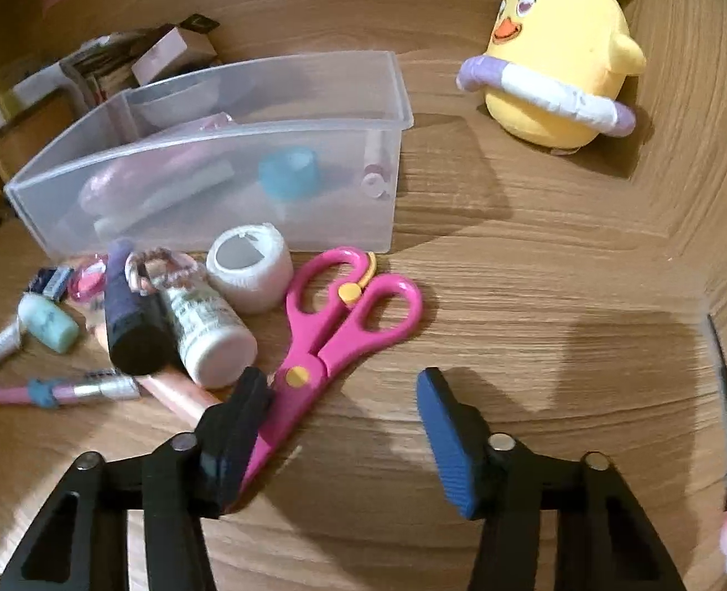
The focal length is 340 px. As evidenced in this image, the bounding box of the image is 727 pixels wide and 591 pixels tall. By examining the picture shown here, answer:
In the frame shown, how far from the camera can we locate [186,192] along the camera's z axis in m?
0.14

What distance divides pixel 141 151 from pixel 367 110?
0.19 metres

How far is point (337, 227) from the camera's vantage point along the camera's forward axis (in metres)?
0.16

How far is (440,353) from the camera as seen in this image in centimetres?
13.9

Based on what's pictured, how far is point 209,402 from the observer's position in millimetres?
113

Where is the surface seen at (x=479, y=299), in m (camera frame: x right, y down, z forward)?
(0.056, 0.002, 0.157)

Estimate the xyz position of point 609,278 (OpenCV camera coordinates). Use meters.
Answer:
(0.146, -0.010, 0.164)

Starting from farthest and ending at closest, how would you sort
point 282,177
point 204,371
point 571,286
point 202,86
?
point 202,86 → point 571,286 → point 282,177 → point 204,371

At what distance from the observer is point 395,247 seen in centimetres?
18.0

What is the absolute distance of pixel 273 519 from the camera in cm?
9.6

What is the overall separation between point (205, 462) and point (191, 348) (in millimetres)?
54

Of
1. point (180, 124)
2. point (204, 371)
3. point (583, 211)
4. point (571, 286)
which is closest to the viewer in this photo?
point (204, 371)

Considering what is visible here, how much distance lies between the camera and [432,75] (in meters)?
0.33

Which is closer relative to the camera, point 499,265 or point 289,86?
point 499,265

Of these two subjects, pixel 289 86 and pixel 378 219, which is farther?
pixel 289 86

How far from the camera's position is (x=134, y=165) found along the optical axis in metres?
0.13

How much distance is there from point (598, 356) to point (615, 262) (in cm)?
7.7

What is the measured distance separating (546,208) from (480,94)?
21.5cm

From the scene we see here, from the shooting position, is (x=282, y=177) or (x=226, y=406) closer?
(x=226, y=406)

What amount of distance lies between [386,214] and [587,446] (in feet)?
0.45

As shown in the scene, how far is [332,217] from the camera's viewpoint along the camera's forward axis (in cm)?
15.8

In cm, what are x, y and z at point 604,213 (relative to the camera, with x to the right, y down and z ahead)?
(18.1, -6.0, 20.3)

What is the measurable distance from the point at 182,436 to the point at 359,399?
2.79 inches
